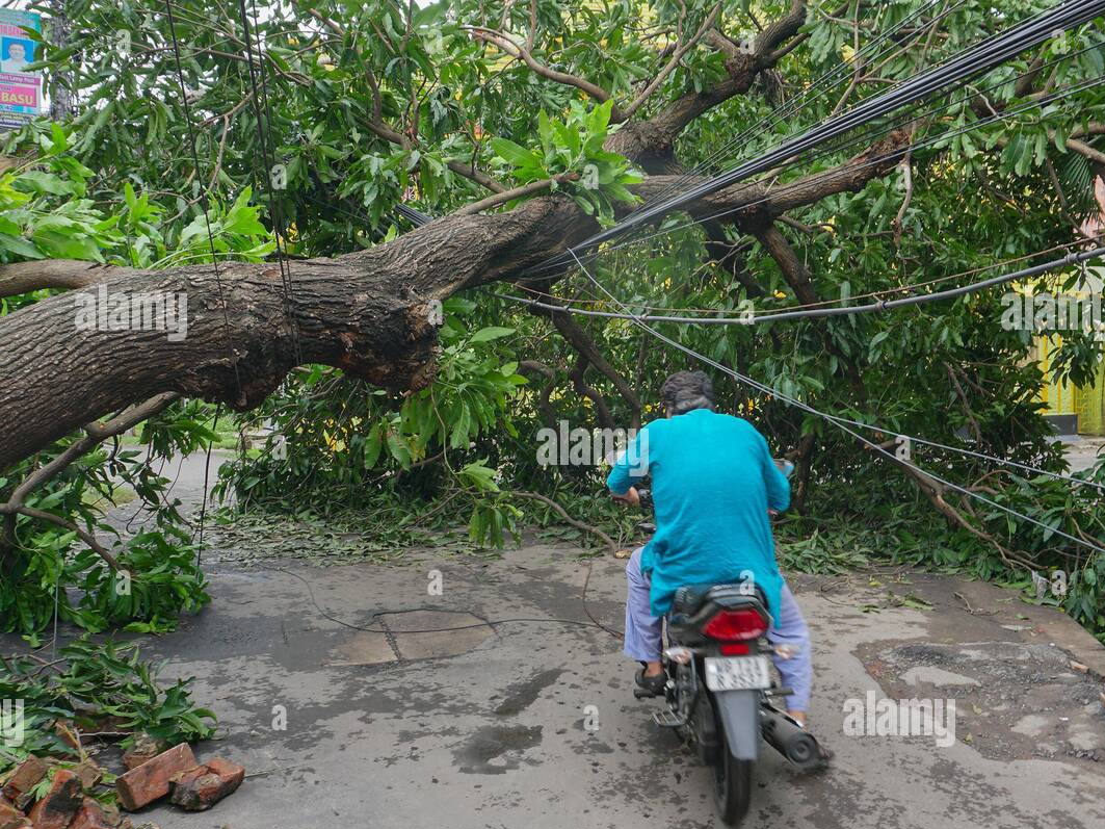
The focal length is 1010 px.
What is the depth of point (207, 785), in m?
4.18
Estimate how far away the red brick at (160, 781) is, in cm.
411.3
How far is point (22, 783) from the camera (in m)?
3.91
